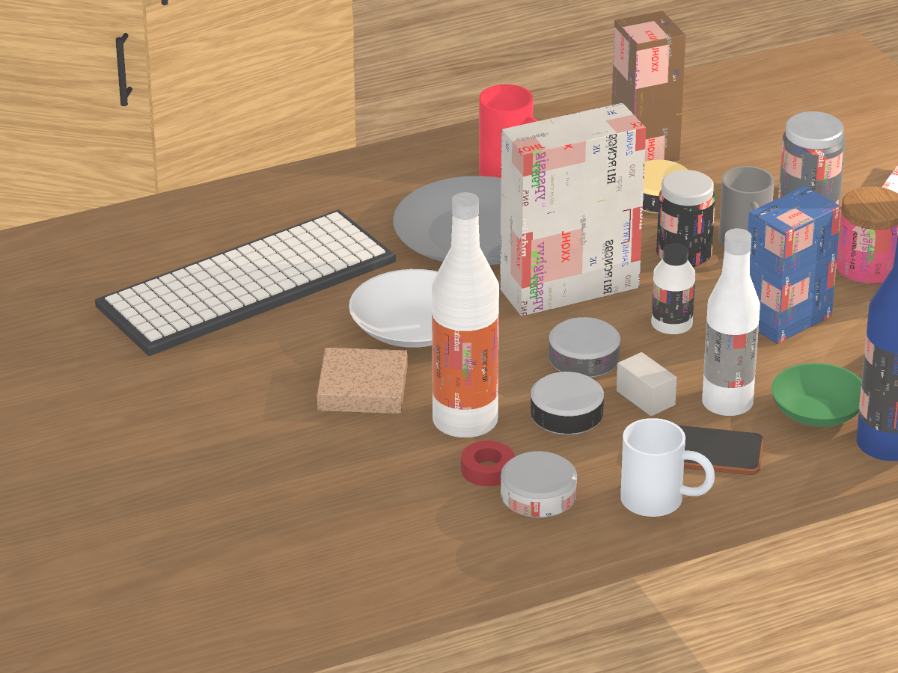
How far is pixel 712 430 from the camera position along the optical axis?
11.086ft

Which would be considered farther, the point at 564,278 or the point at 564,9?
the point at 564,9

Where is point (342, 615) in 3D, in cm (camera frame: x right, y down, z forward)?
(-11.4, 29.7, 312.4)

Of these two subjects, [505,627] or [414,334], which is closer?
[414,334]

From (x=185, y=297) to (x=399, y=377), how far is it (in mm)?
322

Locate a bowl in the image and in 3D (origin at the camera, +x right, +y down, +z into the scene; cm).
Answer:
[817,394], at (43.3, 6.8, 344.3)

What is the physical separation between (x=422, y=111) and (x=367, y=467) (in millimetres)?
2244

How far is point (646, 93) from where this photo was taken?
3802 mm

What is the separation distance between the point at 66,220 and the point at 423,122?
5.845 feet

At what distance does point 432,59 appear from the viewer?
5.67 m

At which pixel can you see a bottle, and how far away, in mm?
(732, 332), 3348 mm

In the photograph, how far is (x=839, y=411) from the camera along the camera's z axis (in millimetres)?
3415

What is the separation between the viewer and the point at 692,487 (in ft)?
10.84

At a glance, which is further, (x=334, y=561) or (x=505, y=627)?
(x=505, y=627)

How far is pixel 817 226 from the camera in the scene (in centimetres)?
347.8

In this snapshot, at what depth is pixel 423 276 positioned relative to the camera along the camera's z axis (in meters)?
3.61

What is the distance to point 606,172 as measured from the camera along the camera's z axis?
3515mm

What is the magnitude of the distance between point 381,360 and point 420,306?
5.97 inches

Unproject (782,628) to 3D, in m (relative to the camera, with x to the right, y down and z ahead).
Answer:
(0.488, 0.428, 4.285)
